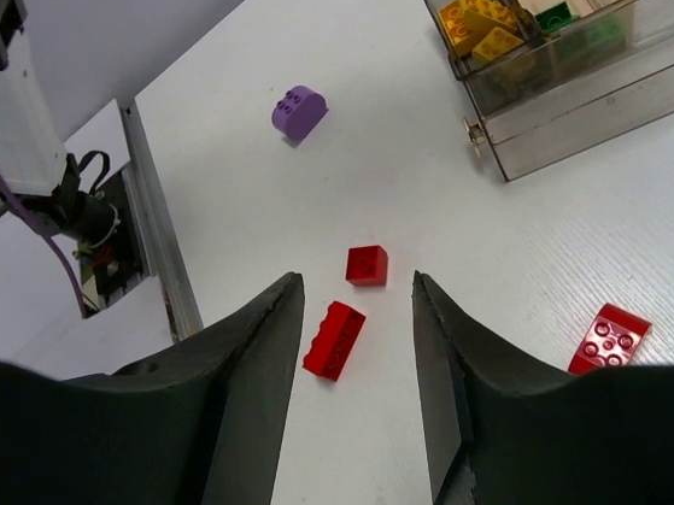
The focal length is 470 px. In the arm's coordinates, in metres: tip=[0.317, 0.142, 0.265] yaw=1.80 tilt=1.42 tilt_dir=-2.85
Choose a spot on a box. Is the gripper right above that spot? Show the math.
Box: pixel (619, 94)
Going straight down, the gripper lands at: (505, 410)
Offset right in the image: about 0.135 m
Offset up in the image: about 0.255 m
Image right, in the arm's axes = (cos(yaw), sin(yaw)) = (cos(1.80), sin(1.80)) = (-0.227, 0.974)
Image up, in the arm's axes = (-sin(yaw), cos(yaw)) = (-0.974, -0.227)
Move = offset right * image right + offset up * image up = 0.135 * (-0.227, 0.974) + 0.255 * (-0.974, -0.227) = (-0.279, 0.074) m
Target = tip + move = (0.317, 0.142) + (-0.279, 0.074) = (0.038, 0.216) m
Distance to move = sqrt((-0.279)^2 + 0.074^2) = 0.289 m
Lined up (within 0.02 m)? 0.289 >= 0.02, so no
